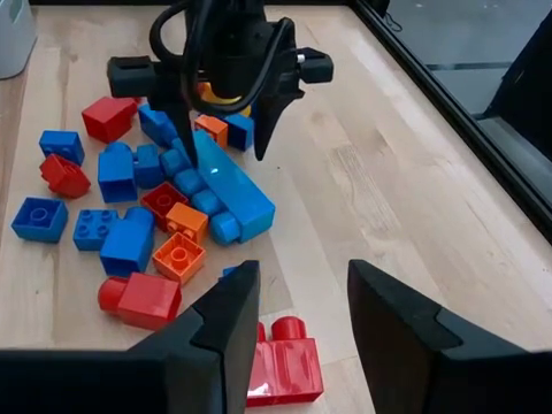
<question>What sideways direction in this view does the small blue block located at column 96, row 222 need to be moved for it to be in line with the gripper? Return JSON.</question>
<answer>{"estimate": "right"}</answer>
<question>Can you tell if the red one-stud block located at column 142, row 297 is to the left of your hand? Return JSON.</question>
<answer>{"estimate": true}</answer>
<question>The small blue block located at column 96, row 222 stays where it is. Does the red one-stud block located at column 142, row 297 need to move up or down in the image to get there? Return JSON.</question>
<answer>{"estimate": "up"}</answer>
